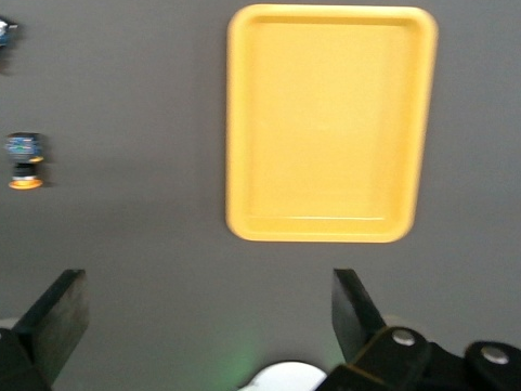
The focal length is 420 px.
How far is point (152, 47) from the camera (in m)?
0.576
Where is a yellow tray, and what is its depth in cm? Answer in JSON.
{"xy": [330, 80], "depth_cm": 58.0}
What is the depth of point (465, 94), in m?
0.583
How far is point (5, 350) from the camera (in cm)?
10.1
